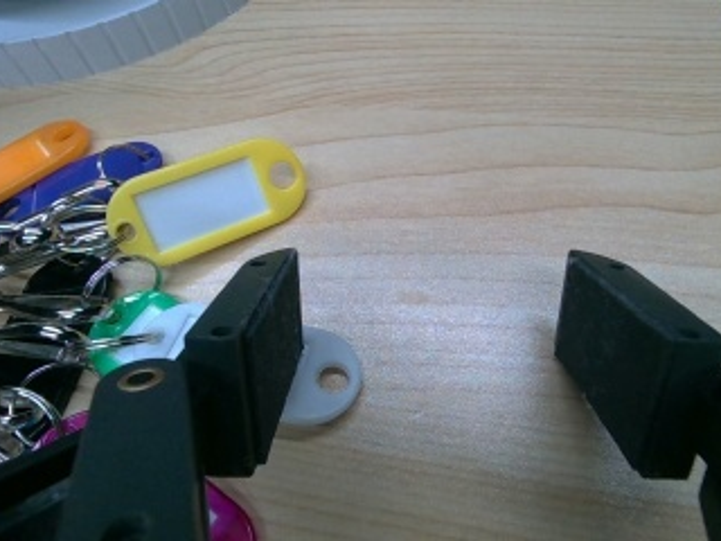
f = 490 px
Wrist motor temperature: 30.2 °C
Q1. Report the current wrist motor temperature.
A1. The wrist motor temperature is 30.2 °C.

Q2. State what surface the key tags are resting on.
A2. The key tags are on a light wood-grain surface.

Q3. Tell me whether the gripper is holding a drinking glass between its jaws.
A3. No, it isn't.

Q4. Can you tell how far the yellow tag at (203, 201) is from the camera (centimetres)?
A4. 12.1 centimetres

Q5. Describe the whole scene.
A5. Several colourful plastic key tags with metal rings and clasps lie bunched on the left of a light wooden surface. Two black gripper jaws are open in the foreground, and part of a pale, ridged, rounded object shows at the top left.

